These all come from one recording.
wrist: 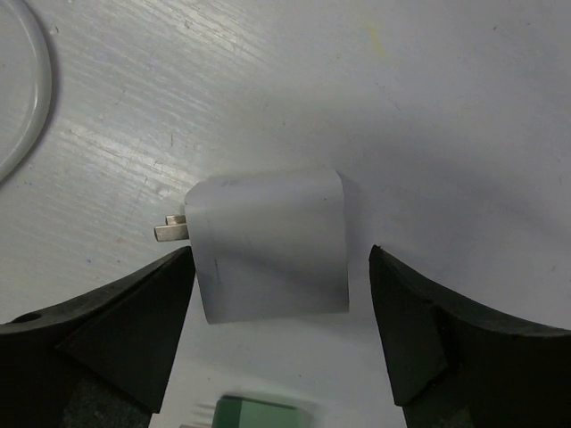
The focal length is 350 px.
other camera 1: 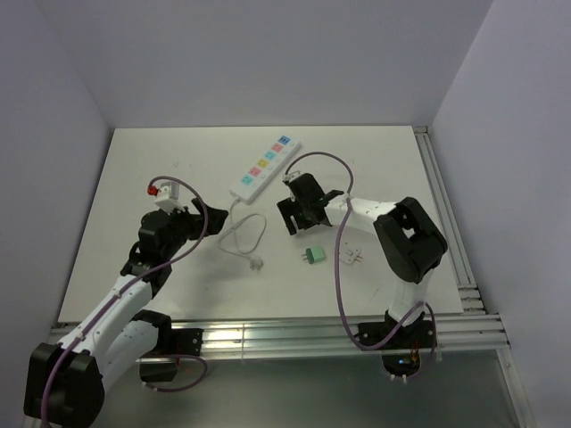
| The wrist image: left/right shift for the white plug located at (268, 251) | Left: 0.3 centimetres |
